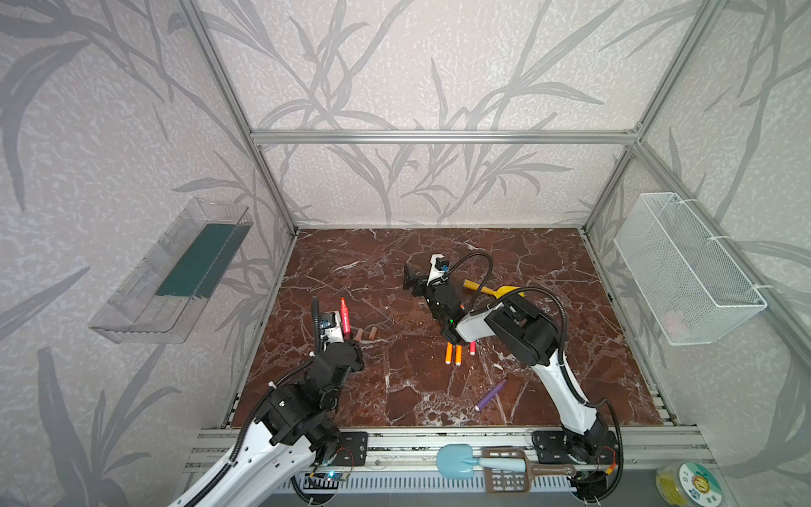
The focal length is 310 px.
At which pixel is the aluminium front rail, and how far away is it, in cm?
(382, 447), 76.2 cm
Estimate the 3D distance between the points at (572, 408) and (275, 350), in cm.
79.5
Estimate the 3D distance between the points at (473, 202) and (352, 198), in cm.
46.2
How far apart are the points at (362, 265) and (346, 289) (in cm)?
10.9
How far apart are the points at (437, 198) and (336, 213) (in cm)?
40.6
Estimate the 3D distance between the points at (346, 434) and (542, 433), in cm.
48.5
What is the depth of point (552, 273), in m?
1.10
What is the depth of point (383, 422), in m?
0.79
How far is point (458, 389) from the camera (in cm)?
85.0
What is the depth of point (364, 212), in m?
1.22
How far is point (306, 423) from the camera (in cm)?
51.4
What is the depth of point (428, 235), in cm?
121.9
